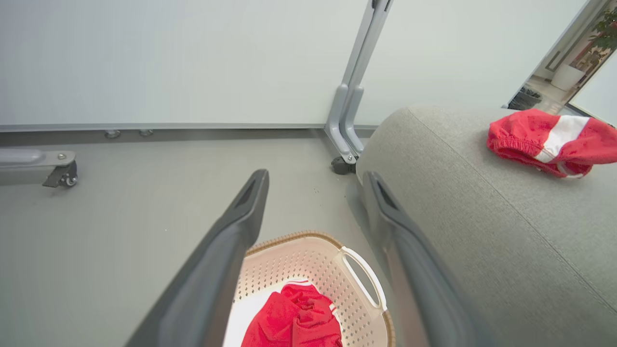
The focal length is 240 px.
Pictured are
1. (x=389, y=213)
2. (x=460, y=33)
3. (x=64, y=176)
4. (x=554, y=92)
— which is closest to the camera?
(x=389, y=213)

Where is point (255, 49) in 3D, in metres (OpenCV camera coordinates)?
(-0.137, -0.302, 0.612)

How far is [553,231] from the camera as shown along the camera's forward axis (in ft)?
1.008

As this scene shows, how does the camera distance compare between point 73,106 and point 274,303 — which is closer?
point 274,303

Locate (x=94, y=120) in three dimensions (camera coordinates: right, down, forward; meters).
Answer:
(-0.543, -0.116, 0.584)

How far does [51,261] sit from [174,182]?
0.276m

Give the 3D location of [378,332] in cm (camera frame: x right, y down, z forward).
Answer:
(10.8, 25.5, 35.8)

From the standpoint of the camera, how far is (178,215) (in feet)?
1.821

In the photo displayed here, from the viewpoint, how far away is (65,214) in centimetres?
48.7

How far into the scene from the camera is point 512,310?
0.312 metres

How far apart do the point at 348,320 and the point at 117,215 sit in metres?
0.534

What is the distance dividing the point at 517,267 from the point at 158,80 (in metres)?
0.790

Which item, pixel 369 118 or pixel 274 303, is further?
pixel 369 118

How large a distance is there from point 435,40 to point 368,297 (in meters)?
0.820

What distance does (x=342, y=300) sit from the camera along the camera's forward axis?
440 millimetres

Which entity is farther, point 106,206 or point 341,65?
point 341,65

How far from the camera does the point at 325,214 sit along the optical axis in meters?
0.660

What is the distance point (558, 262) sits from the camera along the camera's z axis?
28.9 cm

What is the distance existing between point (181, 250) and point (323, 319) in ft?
1.070

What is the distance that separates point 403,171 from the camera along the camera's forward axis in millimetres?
485

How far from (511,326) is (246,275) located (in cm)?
40.2

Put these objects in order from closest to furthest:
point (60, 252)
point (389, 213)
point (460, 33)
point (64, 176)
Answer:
point (389, 213)
point (60, 252)
point (64, 176)
point (460, 33)

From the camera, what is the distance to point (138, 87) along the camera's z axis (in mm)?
571
